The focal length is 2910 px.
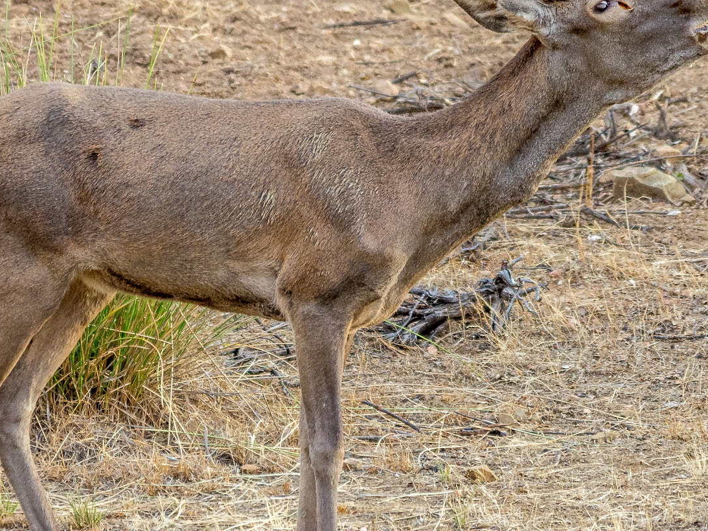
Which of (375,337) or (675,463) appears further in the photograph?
(375,337)

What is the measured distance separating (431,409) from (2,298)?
4.42 m

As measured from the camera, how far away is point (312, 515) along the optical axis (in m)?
10.9

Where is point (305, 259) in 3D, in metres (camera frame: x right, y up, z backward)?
(-0.17, 0.02, -10.43)

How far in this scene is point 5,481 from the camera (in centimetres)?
1296

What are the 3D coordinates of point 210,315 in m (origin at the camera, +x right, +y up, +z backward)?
(-0.73, -0.25, -14.78)

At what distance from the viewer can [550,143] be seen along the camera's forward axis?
35.1 feet

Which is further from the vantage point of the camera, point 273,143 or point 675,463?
point 675,463

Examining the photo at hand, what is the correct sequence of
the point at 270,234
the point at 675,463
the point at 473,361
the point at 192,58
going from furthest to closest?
the point at 192,58 > the point at 473,361 > the point at 675,463 > the point at 270,234

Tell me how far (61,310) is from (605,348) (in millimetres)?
5135

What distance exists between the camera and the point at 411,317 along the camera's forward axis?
1652cm

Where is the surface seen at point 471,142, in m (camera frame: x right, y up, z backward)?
(0.44, 0.46, -10.78)

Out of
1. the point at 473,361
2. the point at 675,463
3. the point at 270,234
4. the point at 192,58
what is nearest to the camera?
the point at 270,234

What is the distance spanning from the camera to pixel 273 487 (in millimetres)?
13030

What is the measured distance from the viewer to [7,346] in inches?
419

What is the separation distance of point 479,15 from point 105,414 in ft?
12.8

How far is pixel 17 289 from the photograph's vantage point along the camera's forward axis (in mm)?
10584

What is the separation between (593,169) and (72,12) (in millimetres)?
4485

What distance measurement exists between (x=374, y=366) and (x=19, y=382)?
15.6 ft

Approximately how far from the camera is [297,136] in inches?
428

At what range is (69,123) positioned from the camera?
10.8 metres

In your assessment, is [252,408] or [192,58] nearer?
[252,408]

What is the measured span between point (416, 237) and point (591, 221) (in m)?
8.17
